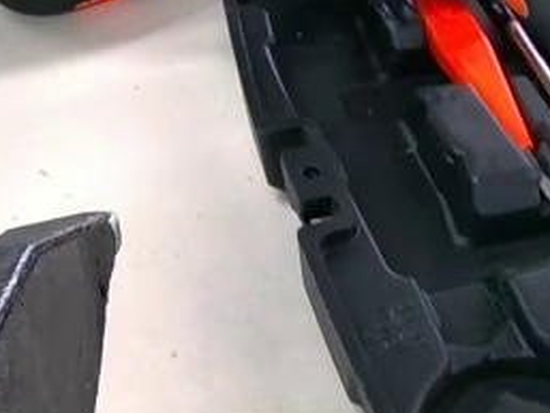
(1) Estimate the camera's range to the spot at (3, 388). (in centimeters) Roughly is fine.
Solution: 7 cm.
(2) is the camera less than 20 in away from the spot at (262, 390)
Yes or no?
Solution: yes
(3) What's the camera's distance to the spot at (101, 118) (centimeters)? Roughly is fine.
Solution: Close to 25 cm.
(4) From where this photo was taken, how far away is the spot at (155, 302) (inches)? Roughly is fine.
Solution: Around 8 in.
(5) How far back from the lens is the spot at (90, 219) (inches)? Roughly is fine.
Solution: 4 in or so.
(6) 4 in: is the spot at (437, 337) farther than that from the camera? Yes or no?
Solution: yes
